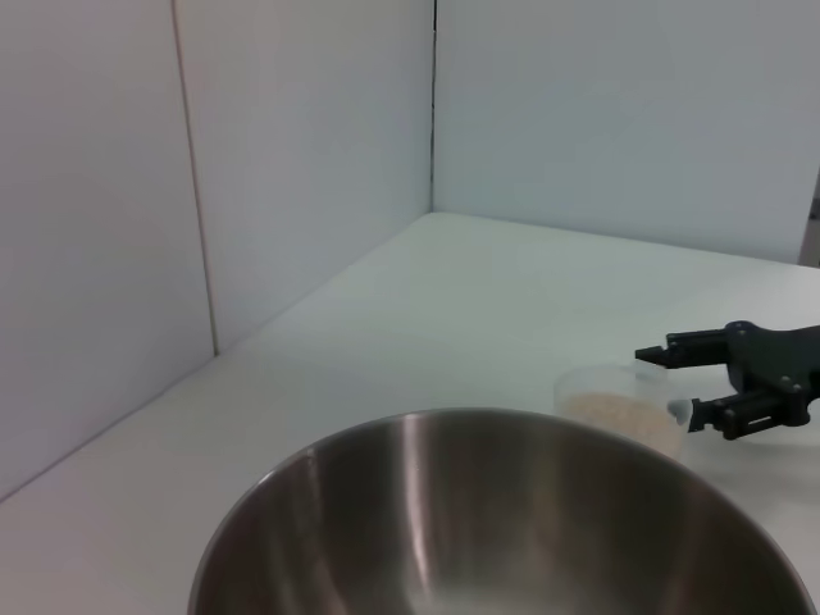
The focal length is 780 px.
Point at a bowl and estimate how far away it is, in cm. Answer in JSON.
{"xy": [514, 513], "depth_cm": 38.6}
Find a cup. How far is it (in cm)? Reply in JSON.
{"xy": [622, 410], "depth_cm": 44.0}
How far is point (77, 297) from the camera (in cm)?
47.9
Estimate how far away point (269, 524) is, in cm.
32.9
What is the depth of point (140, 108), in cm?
48.9
